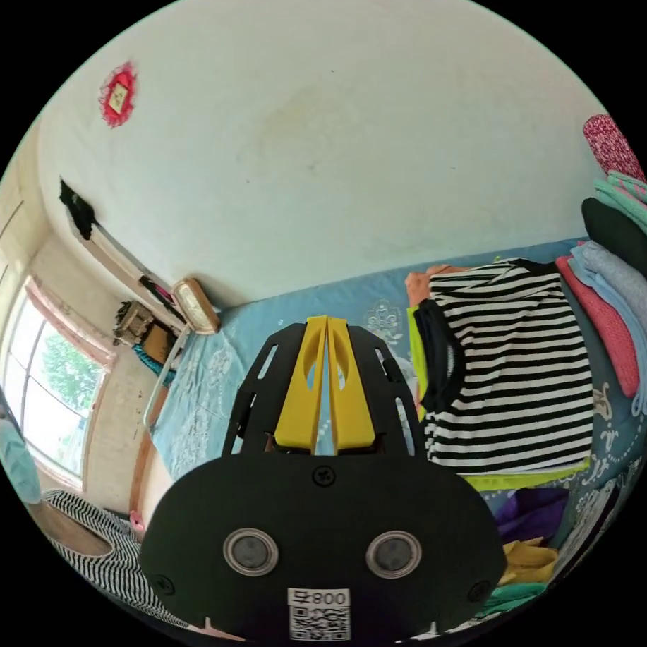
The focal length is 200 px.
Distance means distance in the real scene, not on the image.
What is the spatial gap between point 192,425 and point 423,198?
112.7 cm

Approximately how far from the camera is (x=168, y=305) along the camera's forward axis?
3.724 feet

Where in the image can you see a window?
(54, 396)

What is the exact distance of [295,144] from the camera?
1.057 ft

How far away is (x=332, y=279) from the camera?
0.65 meters

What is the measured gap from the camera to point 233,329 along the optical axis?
879 millimetres

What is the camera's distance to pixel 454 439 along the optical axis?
18.9 cm

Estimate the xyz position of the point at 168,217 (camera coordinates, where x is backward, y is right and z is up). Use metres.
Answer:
(-0.567, -0.611, 0.413)

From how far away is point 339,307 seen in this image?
569 millimetres

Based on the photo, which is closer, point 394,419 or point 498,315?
point 394,419

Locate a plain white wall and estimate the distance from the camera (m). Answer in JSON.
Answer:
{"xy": [322, 156], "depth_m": 0.335}

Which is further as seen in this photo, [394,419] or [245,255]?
[245,255]

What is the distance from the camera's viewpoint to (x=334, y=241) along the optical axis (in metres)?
0.52

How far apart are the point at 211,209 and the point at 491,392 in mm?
798

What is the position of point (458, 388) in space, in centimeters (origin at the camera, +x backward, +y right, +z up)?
(-21.0, 17.3, -8.3)

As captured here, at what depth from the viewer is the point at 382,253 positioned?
51.0 cm

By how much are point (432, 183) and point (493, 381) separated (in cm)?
39.1

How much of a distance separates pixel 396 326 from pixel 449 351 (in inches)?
8.18

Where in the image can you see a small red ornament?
[118,96]

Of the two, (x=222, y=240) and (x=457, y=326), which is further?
(x=222, y=240)
